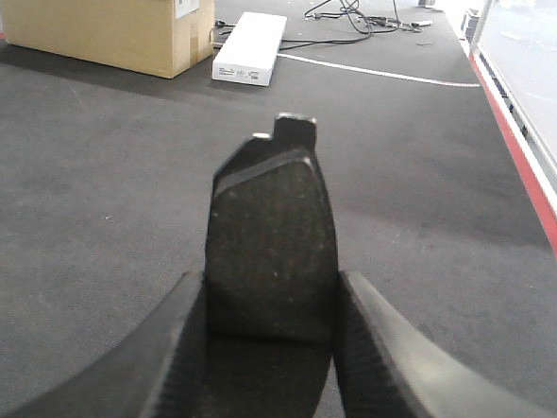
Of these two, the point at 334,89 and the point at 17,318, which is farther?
the point at 334,89

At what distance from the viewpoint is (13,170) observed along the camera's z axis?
0.684m

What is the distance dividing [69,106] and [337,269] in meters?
0.895

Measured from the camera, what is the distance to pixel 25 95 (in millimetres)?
908

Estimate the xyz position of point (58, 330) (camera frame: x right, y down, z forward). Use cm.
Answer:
(-21.4, 11.8, 46.0)

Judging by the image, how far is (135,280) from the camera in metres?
0.526

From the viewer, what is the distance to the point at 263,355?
0.125 metres

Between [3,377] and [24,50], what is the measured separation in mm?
975

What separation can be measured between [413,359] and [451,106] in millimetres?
1127

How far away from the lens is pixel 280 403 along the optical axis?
0.415ft

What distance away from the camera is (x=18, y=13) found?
107.7cm

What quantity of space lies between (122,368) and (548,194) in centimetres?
88.2

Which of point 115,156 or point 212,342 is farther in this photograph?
point 115,156

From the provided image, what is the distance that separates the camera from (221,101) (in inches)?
38.94

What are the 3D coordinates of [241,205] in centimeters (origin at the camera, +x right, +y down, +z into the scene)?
(-1.0, -0.1, 12.0)

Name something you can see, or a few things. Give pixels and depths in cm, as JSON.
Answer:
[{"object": "cardboard box", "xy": [103, 26], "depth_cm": 103.5}, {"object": "long white box", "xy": [249, 49], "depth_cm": 116.9}, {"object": "red strip", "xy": [526, 172], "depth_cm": 86.1}]

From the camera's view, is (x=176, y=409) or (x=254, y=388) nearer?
(x=176, y=409)

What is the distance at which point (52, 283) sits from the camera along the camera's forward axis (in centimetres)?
51.0
